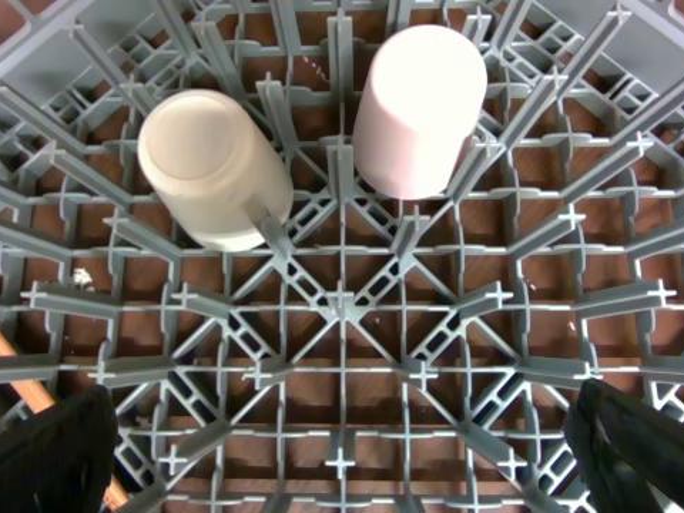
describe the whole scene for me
A grey plastic rack with an open grid and upright prongs fills the view, with a brown surface showing through the gaps. Two pale cup-like items, one cream and one light pink, sit near the top. Dark gripper fingers show at the lower left and right, and a thin orange-brown stick is at the left edge.
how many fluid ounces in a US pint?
16 fluid ounces
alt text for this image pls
Two pale cups in a grey dish rack
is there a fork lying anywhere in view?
No, there's no fork in view.
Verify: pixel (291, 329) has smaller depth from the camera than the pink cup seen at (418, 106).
Nope.
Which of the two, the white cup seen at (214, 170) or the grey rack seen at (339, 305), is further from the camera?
grey rack
